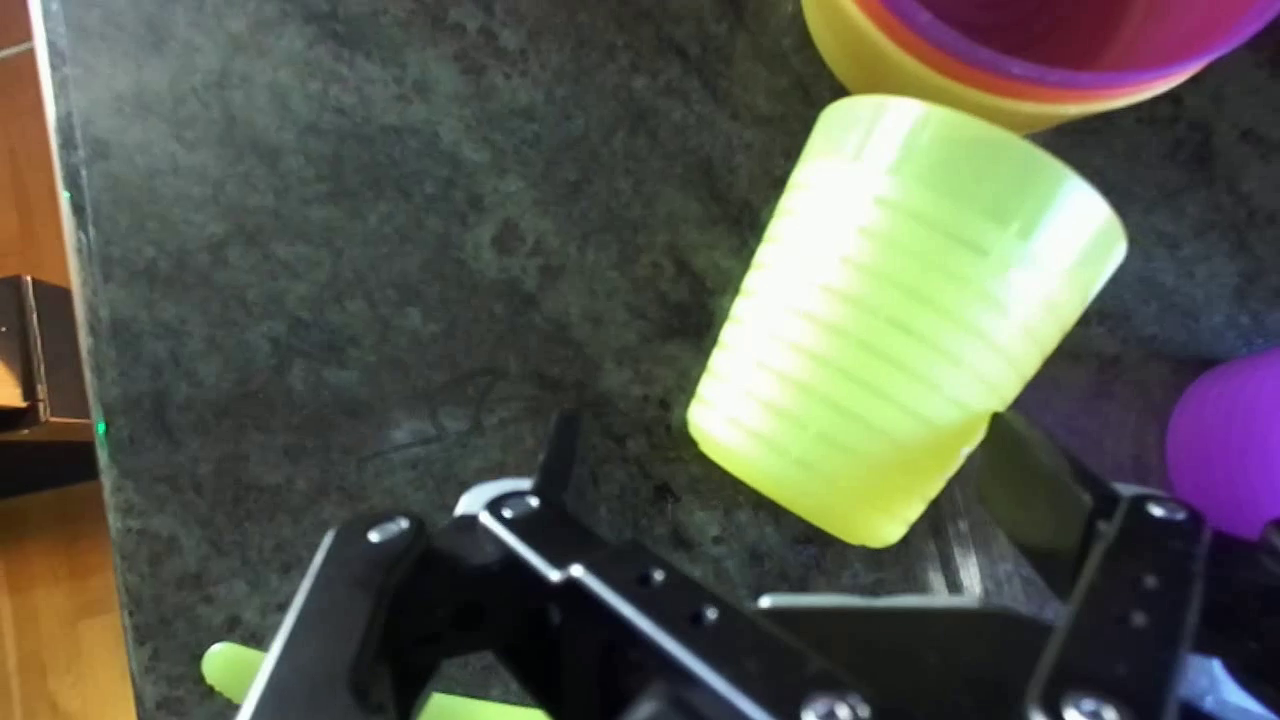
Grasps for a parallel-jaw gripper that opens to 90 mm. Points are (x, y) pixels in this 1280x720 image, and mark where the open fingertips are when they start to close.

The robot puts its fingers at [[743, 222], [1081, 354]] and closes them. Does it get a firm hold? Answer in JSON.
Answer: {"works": true}

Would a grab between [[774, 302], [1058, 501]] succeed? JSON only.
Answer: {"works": false, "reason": "finger_hits_object"}

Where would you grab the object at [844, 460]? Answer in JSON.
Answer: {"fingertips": [[704, 250], [1034, 445]]}

